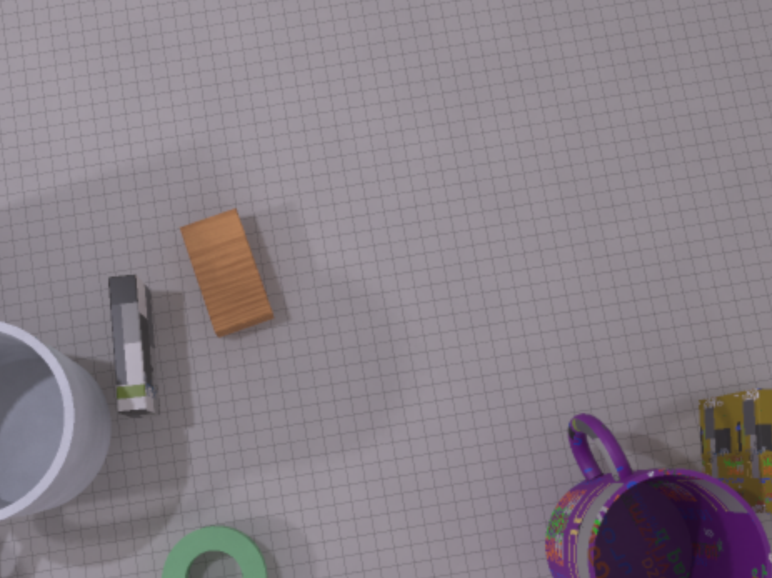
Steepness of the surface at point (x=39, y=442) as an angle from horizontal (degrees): 0
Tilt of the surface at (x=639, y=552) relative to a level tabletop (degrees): 0
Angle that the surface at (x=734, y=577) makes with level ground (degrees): 89
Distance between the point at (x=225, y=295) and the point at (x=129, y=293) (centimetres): 6
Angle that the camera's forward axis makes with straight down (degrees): 10
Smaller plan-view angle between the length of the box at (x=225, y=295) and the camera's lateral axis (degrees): 70
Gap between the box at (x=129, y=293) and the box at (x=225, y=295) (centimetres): 3
